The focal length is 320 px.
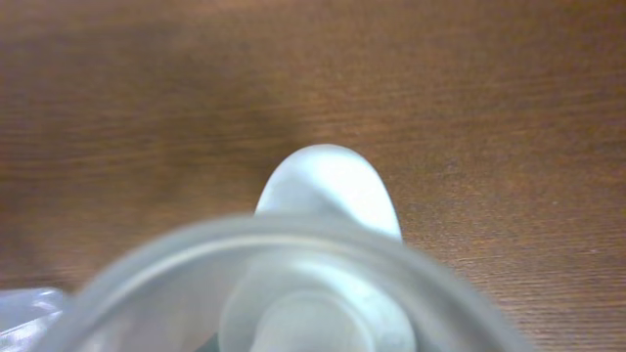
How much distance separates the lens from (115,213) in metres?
0.20

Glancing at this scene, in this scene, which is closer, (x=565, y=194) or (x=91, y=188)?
(x=565, y=194)

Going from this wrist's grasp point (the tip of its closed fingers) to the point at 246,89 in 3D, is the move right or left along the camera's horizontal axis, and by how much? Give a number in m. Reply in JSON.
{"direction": "left", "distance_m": 0.041}

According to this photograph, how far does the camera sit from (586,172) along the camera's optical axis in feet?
0.61

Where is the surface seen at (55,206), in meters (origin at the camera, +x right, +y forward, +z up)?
(-0.167, 0.206, -0.021)

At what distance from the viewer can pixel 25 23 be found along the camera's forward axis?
8.79 inches

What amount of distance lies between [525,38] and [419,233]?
14.0 cm

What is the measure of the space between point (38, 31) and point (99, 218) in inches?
5.58

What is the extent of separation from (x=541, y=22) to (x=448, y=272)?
0.551ft

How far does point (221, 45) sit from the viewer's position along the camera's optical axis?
0.21 meters

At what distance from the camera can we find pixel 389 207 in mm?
189

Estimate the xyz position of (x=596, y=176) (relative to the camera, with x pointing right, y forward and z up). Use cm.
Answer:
(16.8, 18.5, -0.1)

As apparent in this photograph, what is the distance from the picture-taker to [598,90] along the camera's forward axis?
19.1cm

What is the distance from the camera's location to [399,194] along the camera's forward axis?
192 mm

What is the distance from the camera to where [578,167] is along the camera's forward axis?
7.33 inches

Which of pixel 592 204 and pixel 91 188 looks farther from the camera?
pixel 91 188

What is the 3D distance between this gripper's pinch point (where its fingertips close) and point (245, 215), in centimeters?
10.6

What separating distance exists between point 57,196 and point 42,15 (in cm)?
13.0

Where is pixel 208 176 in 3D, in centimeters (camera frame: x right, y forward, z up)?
(-6.4, 20.1, -0.1)

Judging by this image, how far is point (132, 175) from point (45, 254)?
76mm

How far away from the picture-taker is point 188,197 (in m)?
0.20

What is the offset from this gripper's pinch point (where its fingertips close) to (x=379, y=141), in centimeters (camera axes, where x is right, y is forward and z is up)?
(4.3, 10.1, 5.6)

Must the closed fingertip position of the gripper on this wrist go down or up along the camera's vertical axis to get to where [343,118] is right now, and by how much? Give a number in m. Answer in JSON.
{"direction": "up", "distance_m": 0.070}

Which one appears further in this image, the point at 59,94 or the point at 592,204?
the point at 59,94

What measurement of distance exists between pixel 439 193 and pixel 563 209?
0.236 ft
